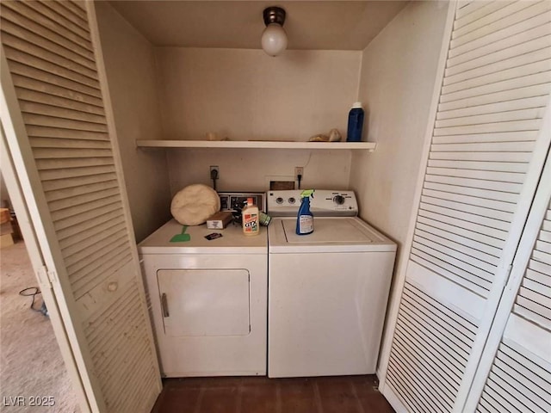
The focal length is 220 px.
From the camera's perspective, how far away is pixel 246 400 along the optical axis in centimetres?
141

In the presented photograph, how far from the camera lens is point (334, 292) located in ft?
4.38

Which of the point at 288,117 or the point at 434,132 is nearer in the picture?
the point at 434,132

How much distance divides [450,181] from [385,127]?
0.66 m

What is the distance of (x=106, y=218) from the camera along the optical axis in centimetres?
99

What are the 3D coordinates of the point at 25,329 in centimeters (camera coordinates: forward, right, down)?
(192, -217, 106)

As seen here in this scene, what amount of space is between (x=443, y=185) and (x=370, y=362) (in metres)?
1.28

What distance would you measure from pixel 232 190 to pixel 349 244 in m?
1.16

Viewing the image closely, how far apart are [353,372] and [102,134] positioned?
2.03 meters

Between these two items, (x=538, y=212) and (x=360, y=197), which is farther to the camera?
(x=360, y=197)

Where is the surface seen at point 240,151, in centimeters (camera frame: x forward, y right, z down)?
(196, -31, -49)

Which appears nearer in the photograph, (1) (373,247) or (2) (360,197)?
(1) (373,247)

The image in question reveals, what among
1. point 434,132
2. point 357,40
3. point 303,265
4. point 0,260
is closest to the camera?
point 434,132

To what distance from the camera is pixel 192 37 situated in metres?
1.58

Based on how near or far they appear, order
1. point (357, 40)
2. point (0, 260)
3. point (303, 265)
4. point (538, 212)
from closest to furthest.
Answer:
point (538, 212), point (303, 265), point (357, 40), point (0, 260)

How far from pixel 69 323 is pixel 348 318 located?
1371 millimetres

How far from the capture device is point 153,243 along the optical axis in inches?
51.3

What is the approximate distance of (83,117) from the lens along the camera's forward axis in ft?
2.90

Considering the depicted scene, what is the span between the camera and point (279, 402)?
1404 millimetres

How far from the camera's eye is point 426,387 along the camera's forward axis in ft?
3.57

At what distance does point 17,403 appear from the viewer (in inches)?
52.9

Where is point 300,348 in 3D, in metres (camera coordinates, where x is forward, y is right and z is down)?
(1.44, 0.17, 0.92)

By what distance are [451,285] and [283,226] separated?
37.8 inches
